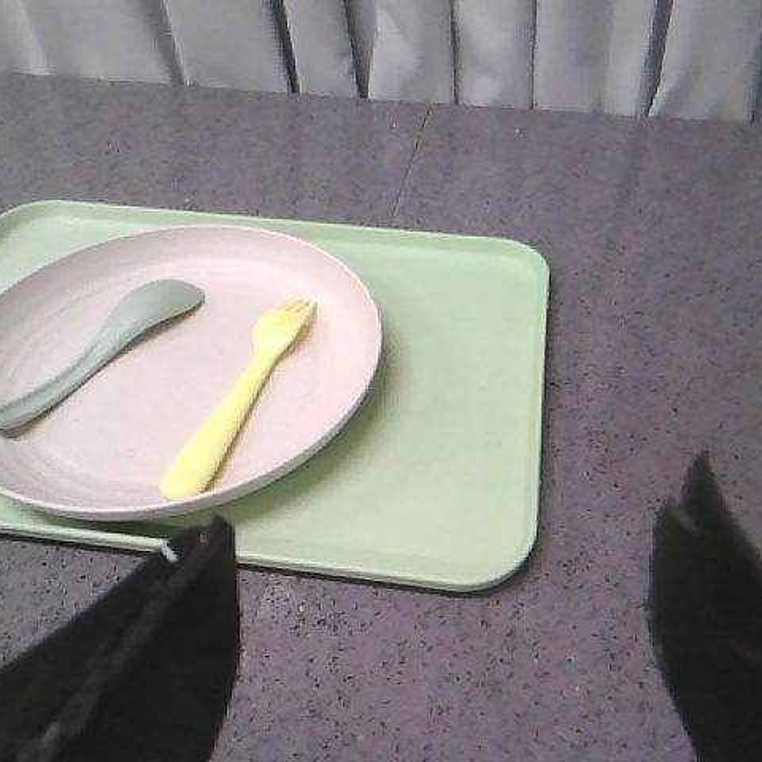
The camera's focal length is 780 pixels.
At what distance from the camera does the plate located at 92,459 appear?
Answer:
39.1 cm
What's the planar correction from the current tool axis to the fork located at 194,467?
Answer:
left 11.5 cm, down 11.0 cm
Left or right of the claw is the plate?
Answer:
left
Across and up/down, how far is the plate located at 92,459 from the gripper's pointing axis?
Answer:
left 16.8 cm, down 11.1 cm
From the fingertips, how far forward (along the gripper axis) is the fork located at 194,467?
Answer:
24.0 cm
